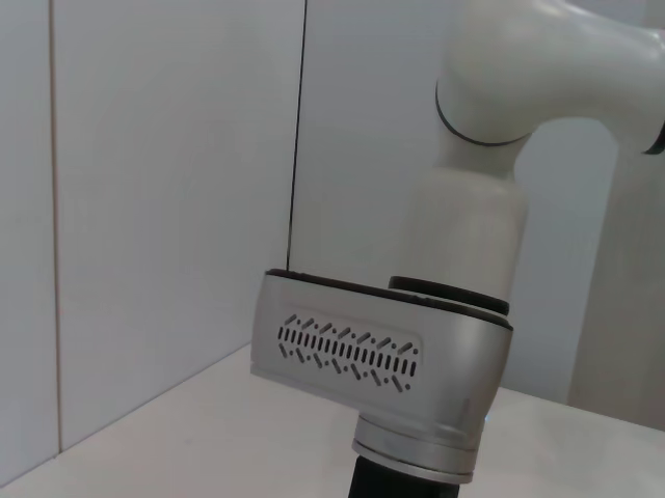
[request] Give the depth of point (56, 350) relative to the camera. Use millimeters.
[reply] About 526 millimeters from the camera.
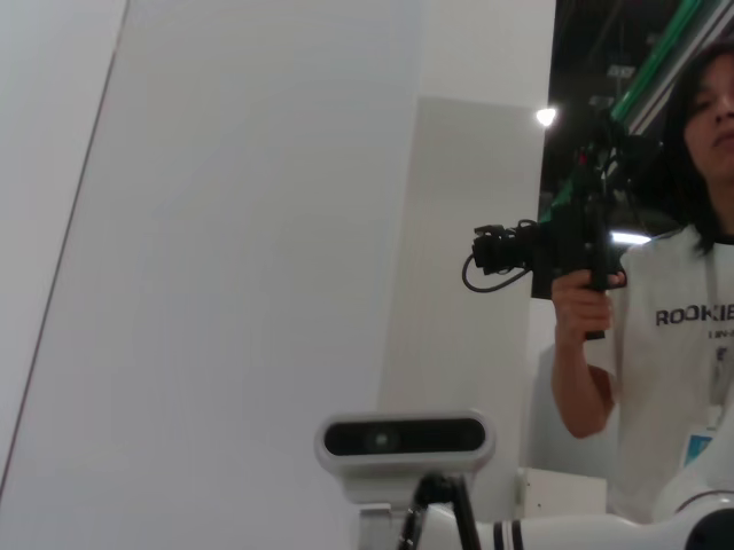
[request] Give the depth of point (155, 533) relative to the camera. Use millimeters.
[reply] About 737 millimeters from the camera.
